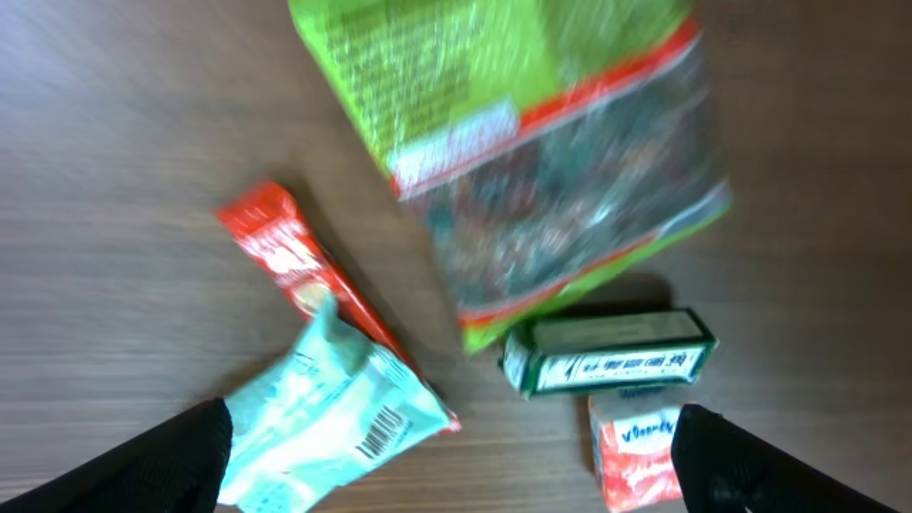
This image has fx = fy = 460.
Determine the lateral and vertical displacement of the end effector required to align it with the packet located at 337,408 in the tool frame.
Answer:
5 cm to the left and 7 cm down
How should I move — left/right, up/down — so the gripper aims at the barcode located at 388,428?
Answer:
3 cm to the left and 9 cm down
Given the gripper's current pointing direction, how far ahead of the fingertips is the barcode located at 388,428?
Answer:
~9 cm
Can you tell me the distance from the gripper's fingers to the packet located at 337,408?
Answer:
~12 cm
